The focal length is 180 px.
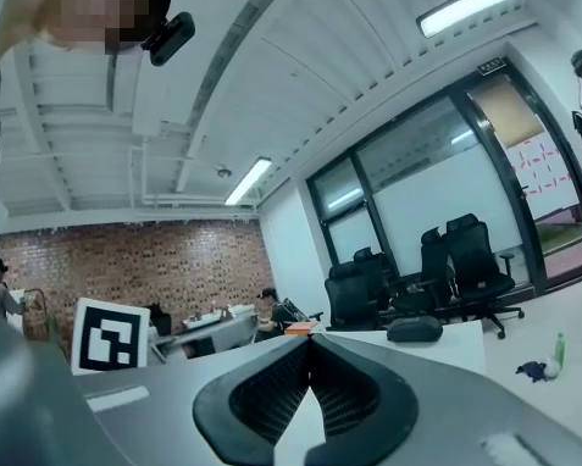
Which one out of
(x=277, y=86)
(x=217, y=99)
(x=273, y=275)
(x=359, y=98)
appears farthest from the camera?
(x=273, y=275)

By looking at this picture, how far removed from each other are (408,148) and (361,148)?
0.693m

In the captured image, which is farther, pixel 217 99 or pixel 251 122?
pixel 251 122

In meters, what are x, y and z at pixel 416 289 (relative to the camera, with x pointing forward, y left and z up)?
(1.860, -1.500, -0.673)

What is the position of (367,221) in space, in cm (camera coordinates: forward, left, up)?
(246.1, -107.7, 17.2)

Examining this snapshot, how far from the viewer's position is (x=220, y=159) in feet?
8.485

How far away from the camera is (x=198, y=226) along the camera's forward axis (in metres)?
3.172

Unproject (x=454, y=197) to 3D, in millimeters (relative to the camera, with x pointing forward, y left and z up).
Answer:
(1626, -1832, 439)

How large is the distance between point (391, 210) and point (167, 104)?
2.634 m

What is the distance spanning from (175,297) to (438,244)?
140.63 inches

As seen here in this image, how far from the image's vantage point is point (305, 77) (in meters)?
1.641

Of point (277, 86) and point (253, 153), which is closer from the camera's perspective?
point (277, 86)

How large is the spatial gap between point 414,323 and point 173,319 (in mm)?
3045

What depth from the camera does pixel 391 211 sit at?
7.269 feet

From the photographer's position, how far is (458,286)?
135.2cm

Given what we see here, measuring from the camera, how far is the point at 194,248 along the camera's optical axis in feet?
9.794

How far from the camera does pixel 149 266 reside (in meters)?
2.461

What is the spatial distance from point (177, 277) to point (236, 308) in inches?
41.12

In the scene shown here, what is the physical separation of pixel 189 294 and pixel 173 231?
108.2 centimetres

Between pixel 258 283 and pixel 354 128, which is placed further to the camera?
pixel 258 283

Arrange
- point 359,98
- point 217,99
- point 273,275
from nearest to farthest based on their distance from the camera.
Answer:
1. point 217,99
2. point 359,98
3. point 273,275

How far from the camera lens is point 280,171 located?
328.0 cm

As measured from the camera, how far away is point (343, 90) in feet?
6.170
